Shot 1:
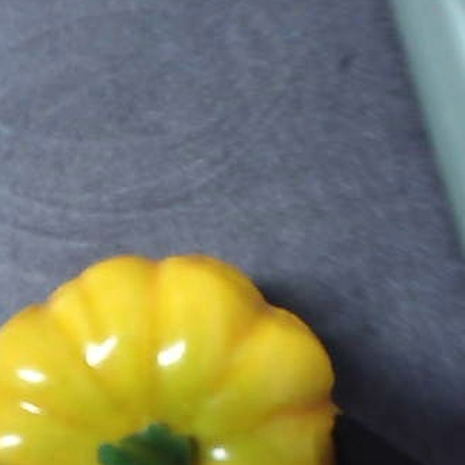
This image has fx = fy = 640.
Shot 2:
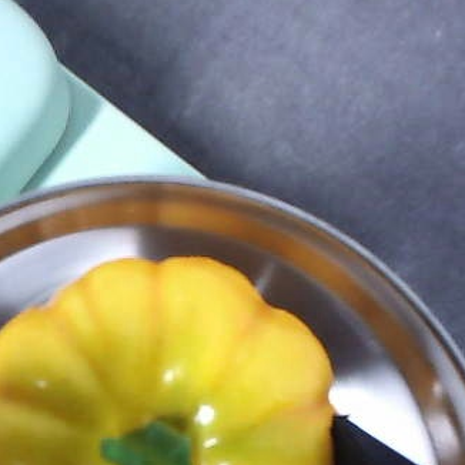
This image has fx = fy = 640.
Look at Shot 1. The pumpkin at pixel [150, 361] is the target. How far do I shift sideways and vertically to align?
left by 0 mm, up by 22 mm
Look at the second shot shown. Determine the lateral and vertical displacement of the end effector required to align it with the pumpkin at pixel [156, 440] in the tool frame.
right by 1 mm, up by 12 mm
